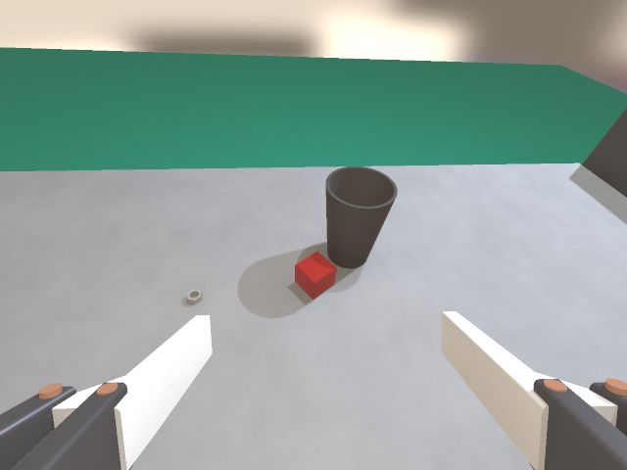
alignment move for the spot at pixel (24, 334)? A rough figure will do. left: 11in, down: 2in
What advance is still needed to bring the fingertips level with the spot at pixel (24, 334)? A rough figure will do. 5in
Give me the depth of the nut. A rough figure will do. 12in
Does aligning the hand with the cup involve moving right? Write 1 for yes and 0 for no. 1
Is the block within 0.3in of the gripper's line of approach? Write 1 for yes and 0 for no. 0
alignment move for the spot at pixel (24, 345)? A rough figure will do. left: 10in, down: 3in
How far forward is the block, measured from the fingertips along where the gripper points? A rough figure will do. 7in
